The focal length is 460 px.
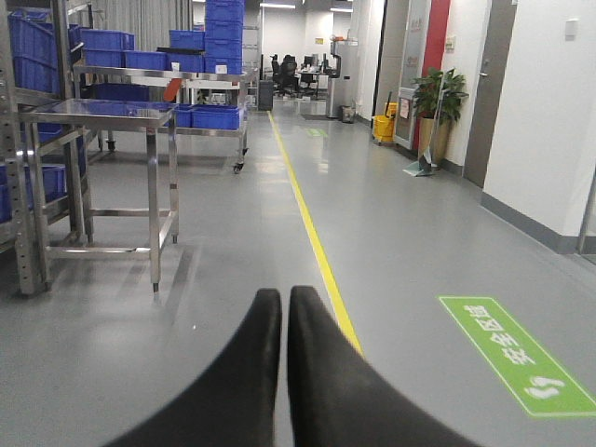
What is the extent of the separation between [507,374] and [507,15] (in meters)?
3.29

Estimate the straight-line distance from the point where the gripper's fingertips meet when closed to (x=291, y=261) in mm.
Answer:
2335

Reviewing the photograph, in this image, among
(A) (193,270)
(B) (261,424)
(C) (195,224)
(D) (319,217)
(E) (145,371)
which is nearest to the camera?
(B) (261,424)

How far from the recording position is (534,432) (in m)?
1.38

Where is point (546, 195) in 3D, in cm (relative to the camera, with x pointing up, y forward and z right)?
(5.1, 290.3, 160.3)

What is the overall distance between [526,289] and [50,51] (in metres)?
2.61

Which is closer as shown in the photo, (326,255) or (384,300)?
(384,300)

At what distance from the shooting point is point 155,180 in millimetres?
1927

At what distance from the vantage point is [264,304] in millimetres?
106

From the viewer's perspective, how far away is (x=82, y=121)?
1.78 m

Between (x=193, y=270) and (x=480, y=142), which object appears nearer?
(x=193, y=270)

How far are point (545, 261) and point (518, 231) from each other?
0.50m

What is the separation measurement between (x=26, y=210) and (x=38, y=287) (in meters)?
0.36

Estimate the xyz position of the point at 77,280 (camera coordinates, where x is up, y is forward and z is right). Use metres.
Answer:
(-0.353, 2.114, -0.960)

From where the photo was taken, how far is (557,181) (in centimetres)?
280.7

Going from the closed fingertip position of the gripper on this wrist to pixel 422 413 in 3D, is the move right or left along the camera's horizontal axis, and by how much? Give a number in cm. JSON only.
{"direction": "right", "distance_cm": 1.9}

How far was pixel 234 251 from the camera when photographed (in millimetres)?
2518

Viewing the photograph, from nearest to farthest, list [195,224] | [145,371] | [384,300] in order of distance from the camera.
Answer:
[145,371] → [384,300] → [195,224]

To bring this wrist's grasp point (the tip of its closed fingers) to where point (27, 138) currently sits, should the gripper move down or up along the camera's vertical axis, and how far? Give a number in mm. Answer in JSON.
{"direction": "up", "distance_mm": 283}

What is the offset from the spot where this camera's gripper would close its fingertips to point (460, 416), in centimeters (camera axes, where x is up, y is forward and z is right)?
(-62.2, 130.0, 52.3)

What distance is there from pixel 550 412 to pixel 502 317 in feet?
1.92

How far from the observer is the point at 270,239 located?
2.72 m

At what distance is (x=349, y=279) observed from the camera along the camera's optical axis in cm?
227.8

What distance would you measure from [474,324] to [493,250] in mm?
961

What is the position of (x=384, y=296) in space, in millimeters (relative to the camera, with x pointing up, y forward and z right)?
(-430, 2124, 438)

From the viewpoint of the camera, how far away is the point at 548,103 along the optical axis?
2.91 metres

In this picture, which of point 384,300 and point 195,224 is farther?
point 195,224
